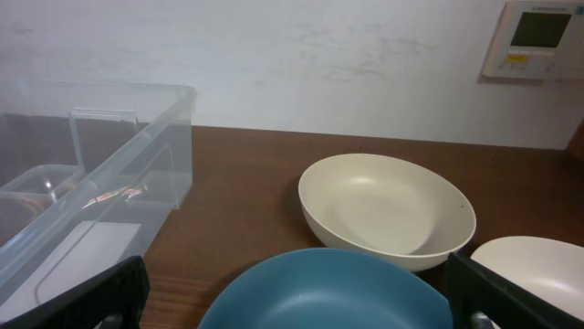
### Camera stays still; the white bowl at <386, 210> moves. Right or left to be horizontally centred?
left

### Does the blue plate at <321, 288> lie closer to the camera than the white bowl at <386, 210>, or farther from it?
closer

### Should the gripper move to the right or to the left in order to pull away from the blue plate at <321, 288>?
left

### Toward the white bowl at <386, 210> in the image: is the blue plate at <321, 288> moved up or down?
up

